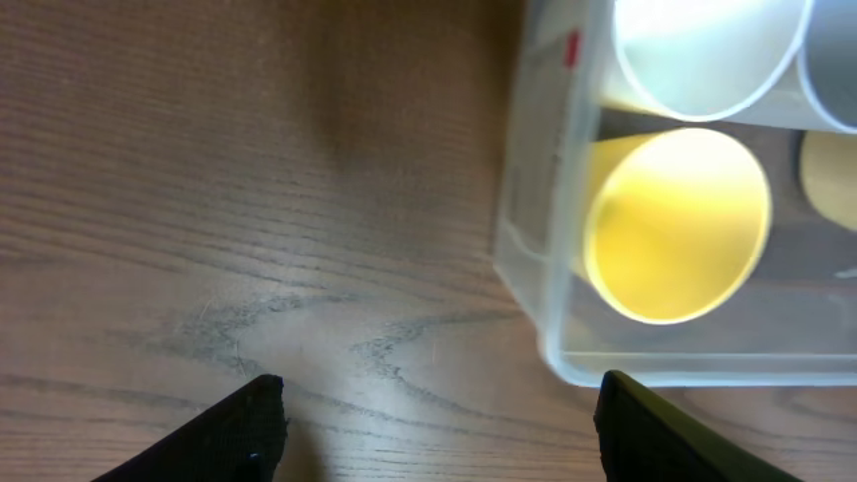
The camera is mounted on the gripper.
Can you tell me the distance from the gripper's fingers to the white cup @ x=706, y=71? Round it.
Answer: 15 cm in a straight line.
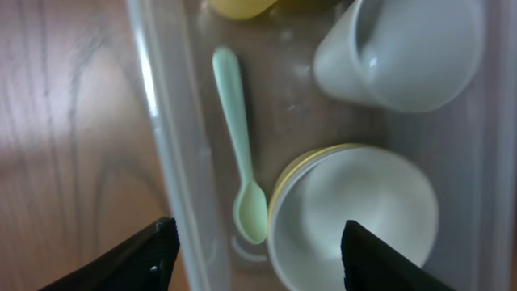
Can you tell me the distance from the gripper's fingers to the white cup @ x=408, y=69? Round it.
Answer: 14 cm in a straight line.
